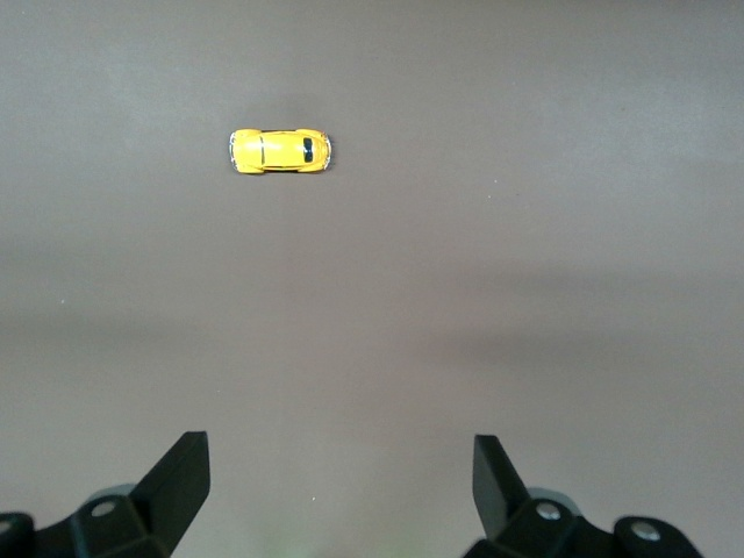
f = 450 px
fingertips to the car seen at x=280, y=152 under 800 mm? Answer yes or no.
Yes.
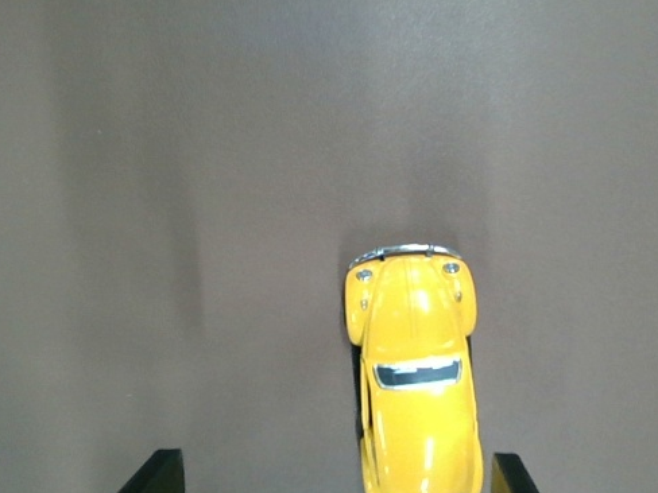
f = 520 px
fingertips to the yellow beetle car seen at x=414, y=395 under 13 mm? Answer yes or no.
No.
